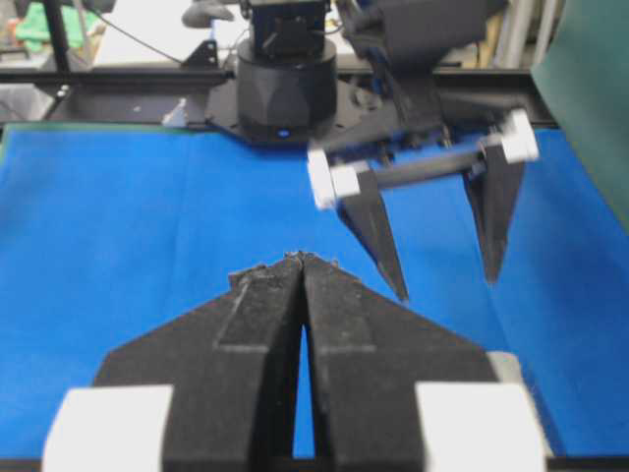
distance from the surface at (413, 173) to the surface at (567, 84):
49.2 centimeters
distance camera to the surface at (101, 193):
67.2 centimeters
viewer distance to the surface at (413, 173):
39.6 centimeters
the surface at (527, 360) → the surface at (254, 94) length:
44.7 centimeters
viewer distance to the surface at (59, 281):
55.8 centimeters
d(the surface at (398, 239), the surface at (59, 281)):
31.4 centimeters
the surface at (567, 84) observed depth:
78.8 centimeters
